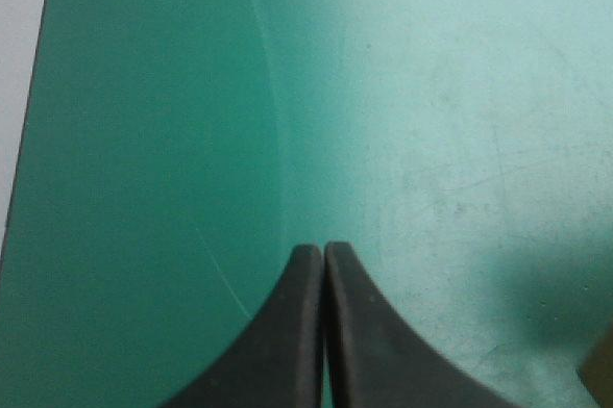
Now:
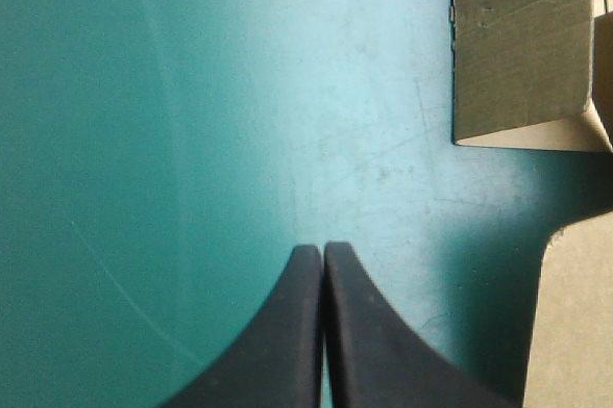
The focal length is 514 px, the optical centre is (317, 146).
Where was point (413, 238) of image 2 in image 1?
[485, 269]
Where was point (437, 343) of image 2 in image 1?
[504, 370]
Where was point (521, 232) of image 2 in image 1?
[592, 273]
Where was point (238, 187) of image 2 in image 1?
[331, 210]
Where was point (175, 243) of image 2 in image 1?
[276, 251]
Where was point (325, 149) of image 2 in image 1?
[409, 182]
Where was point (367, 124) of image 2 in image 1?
[447, 163]
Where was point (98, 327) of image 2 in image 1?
[210, 316]
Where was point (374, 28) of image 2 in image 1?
[458, 82]
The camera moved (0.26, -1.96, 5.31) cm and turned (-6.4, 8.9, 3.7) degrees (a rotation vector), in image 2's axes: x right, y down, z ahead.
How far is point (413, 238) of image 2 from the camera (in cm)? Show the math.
In image 1: (485, 269)
Lens distortion: small
With the camera's turn undone = (485, 269) rotated by (6.4, -8.9, -3.7) degrees = (403, 198)
Shift in y = 198 − 238 = -40 px
Pixels from centre = 198 − 146 = 52 px
Depth = (focal length × move down − pixels from centre × move ahead) ÷ shift = (514 × (-1.96) − 52 × 5.31) ÷ (-40) = (-1007.44 − 276.12) ÷ (-40) = -1283.56 ÷ (-40) = 32.1 cm
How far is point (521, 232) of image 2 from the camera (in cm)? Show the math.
In image 1: (592, 273)
Lens distortion: small
With the camera's turn undone = (592, 273) rotated by (6.4, -8.9, -3.7) degrees = (498, 193)
Shift in y = 193 − 232 = -39 px
Pixels from centre = 193 − 146 = 47 px
Depth = (focal length × move down − pixels from centre × move ahead) ÷ shift = (514 × (-1.96) − 47 × 5.31) ÷ (-39) = (-1007.44 − 249.57) ÷ (-39) = -1257.01 ÷ (-39) = 32.2 cm
